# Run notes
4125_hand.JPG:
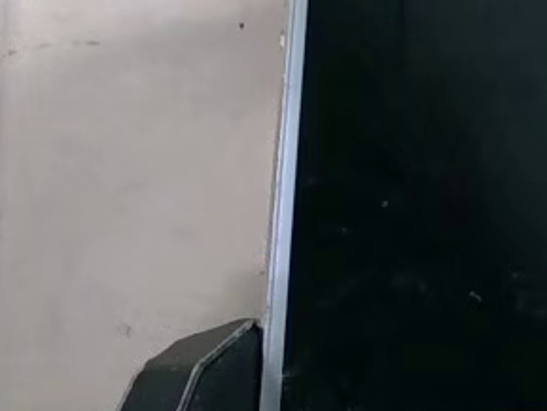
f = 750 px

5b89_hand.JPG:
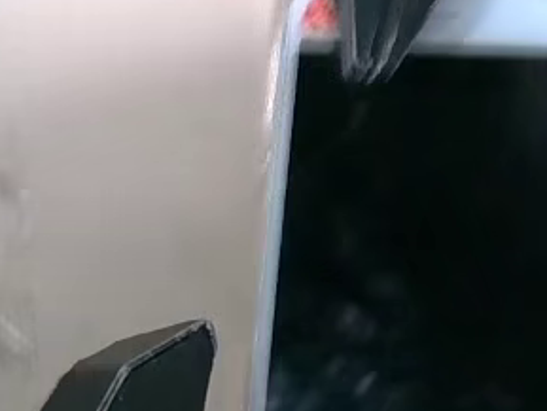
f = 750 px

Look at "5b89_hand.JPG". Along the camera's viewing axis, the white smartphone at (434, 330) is 11 centimetres out.
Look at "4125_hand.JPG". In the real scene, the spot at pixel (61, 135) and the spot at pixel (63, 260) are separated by 2 centimetres, point to point.
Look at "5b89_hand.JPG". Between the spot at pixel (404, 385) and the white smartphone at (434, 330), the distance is 1 centimetre.
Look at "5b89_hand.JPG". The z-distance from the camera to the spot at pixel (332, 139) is 12 centimetres.
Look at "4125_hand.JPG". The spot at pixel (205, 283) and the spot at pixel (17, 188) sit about 3 centimetres from each other.
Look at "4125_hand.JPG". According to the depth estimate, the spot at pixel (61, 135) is 13 centimetres from the camera.
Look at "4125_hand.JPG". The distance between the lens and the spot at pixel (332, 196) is 10 centimetres.
